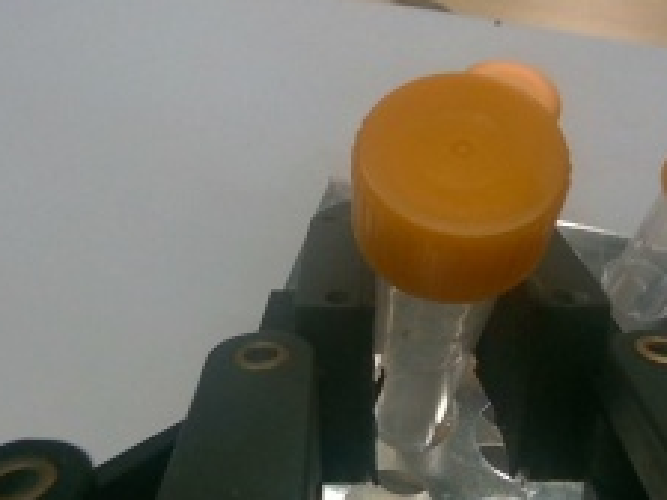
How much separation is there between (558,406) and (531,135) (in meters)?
0.035

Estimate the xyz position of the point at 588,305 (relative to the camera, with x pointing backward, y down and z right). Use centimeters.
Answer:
(-7.5, 0.7, 3.0)

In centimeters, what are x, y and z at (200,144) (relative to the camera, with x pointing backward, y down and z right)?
(-29.9, -4.8, -5.9)

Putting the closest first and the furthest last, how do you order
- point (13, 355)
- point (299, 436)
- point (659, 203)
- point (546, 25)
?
point (299, 436), point (659, 203), point (13, 355), point (546, 25)

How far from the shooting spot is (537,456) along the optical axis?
8.1 centimetres

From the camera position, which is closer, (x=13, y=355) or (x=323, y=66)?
(x=13, y=355)

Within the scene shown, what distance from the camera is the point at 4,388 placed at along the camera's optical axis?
0.229 meters

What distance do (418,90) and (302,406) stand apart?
0.034 m

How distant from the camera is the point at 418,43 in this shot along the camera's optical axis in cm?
34.0

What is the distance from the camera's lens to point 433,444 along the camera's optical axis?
13.2cm

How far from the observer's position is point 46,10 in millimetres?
367

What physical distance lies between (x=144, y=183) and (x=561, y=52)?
8.60 inches

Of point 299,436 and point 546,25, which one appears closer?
point 299,436

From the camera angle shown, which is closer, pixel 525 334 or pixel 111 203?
pixel 525 334

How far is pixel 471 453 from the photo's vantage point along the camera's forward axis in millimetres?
133

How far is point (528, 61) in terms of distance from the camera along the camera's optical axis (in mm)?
328

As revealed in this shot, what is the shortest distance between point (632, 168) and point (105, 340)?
0.230 meters

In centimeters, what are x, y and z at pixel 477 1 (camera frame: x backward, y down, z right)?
(-39.8, -15.4, 9.0)

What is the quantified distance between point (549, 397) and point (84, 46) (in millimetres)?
333

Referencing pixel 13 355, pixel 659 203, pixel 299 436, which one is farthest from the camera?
pixel 13 355

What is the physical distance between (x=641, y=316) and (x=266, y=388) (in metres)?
0.115

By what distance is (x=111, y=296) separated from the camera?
25.1 centimetres

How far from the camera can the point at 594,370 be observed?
0.252 feet
